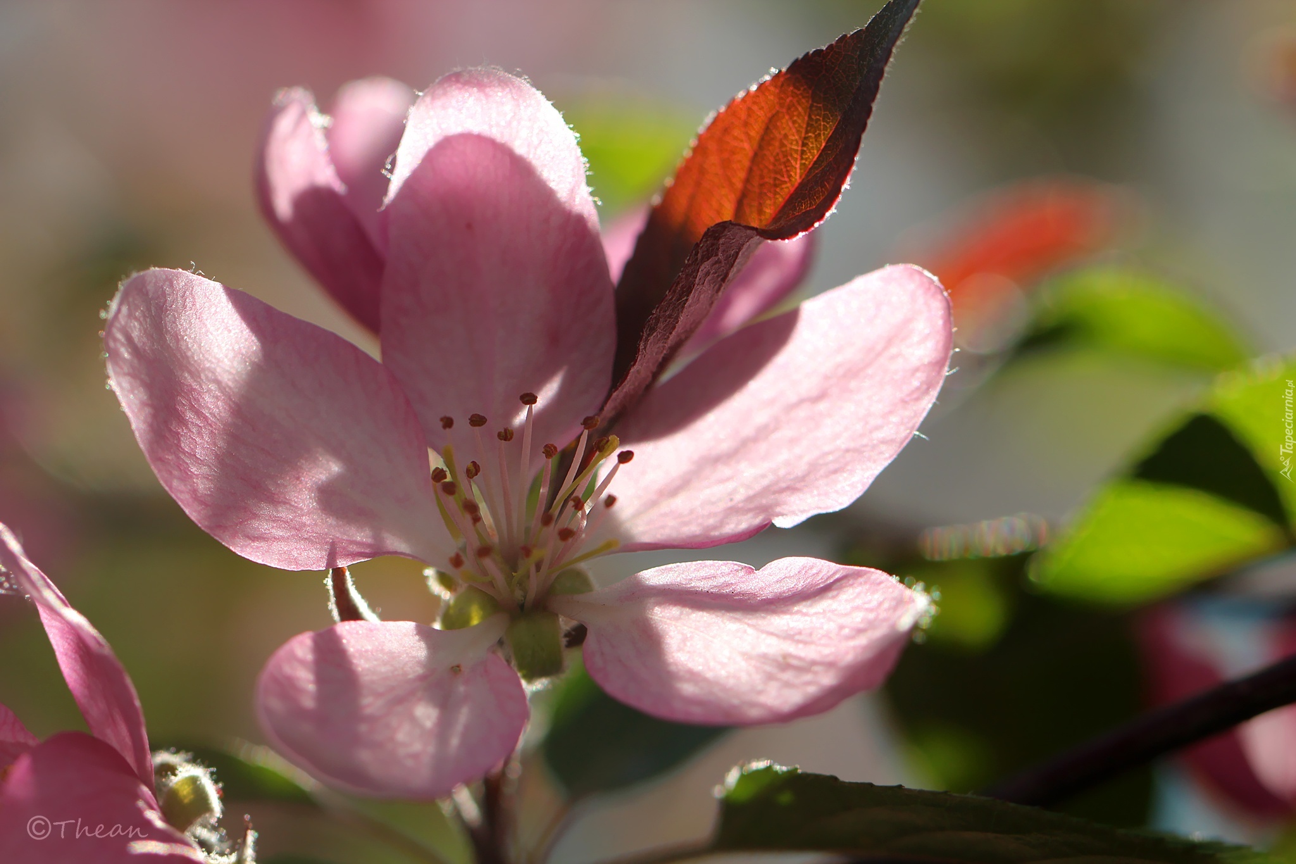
Guess how far the flower center is from the lens. I need it in m. Just the number.
Answer:
0.078
What's the depth of the green leaf near (1151, 542) in this frame? I need it in m. Just the number.
Answer:
0.091
Need depth of the pink petal near (494, 261) from the camera. I need it in m. Just the number.
Answer:
0.070
From the spot at (461, 225), how far is the flower center near (525, 507)? I need it in m. Just the number.
Answer:
0.016
the depth at the spot at (461, 225)? I need it in m. Just the number.
Answer:
0.069
Say the depth of the spot at (718, 437). I need it in m. Just the number.
Answer:
0.072
Need depth of the spot at (702, 384) from the camera. I need it in m. Just the number.
Answer:
0.072
Measure how far the green leaf near (1151, 542) and the pink petal near (494, 261) are from each other. I need it in m. Just the number.
Answer:
0.044
